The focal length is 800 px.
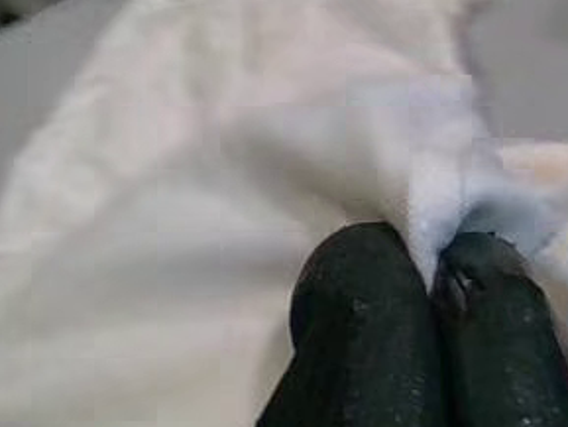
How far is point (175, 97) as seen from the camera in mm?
457

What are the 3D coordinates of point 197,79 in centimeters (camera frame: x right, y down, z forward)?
(-4.9, -7.7, 46.3)

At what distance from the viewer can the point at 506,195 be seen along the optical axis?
96 millimetres

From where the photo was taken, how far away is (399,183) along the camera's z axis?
9.1 cm

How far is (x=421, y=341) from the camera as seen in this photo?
70mm

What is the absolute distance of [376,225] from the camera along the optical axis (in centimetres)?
8.8

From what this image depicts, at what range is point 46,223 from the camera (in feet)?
1.292

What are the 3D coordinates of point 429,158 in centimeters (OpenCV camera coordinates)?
(1.8, -0.6, 9.4)

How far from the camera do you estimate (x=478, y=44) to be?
1.385 ft

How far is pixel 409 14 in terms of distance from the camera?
0.417m

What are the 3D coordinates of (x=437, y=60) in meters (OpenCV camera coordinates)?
(0.076, -0.076, 0.388)

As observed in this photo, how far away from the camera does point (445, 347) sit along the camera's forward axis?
0.233 ft
